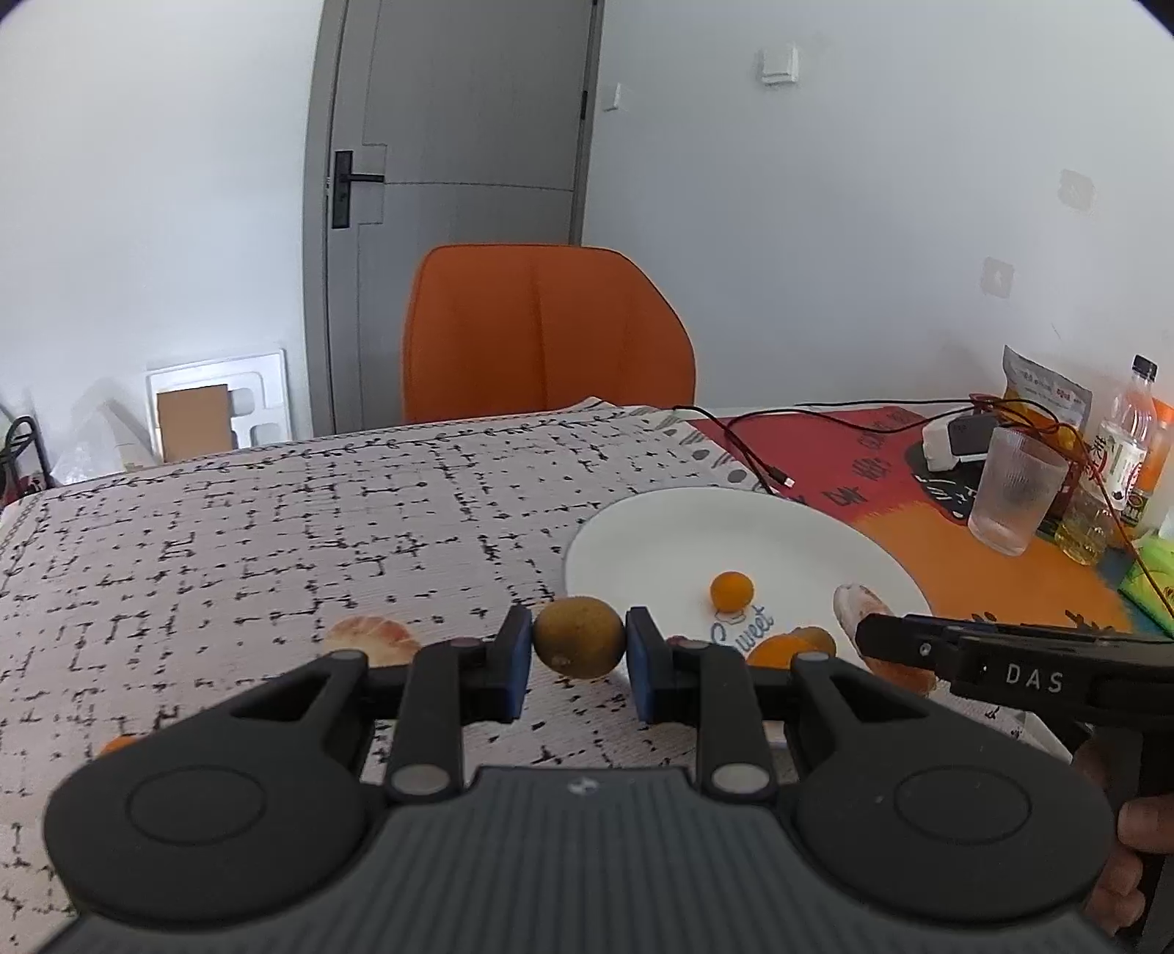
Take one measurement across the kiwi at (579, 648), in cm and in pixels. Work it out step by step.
Actual span ≈ 2.1 cm
Endpoints: (579, 596), (579, 679)
Apparent span = 679 − 596 = 83 px
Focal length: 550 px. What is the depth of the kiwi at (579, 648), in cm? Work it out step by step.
Depth = focal length × actual span / apparent span = 550 × 2.1 / 83 = 13.9 cm
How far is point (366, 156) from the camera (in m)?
1.269
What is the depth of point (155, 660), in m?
0.210
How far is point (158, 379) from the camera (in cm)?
124.6
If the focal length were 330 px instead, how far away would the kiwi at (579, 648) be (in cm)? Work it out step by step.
Depth = focal length × actual span / apparent span = 330 × 2.1 / 83 = 8.3 cm
